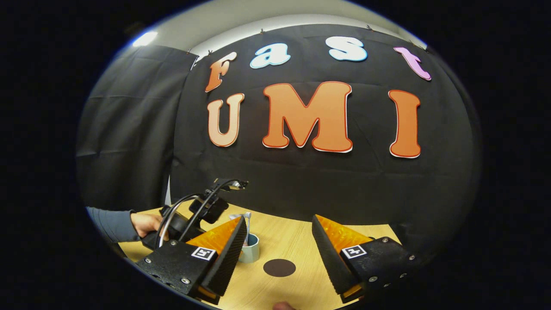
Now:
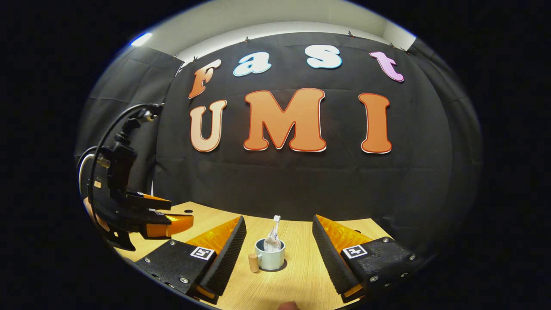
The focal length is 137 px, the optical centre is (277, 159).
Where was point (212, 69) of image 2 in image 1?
[227, 61]
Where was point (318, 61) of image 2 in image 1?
[341, 53]
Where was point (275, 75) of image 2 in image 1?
[295, 67]
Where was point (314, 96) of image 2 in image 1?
[340, 91]
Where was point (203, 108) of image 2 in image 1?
[220, 102]
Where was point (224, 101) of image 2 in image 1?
[242, 95]
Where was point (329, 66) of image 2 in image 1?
[355, 59]
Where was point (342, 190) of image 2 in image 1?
[364, 196]
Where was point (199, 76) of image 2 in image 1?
[215, 69]
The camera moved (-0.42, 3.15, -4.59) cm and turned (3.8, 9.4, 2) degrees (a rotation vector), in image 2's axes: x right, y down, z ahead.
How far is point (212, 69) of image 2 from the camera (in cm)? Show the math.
Match in image 1: (227, 61)
Lens distortion: too large to triangulate
Depth by eye ≈ 68.3 cm
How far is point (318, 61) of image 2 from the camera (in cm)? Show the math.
Match in image 1: (341, 53)
Lens distortion: too large to triangulate
Depth by eye ≈ 50.4 cm
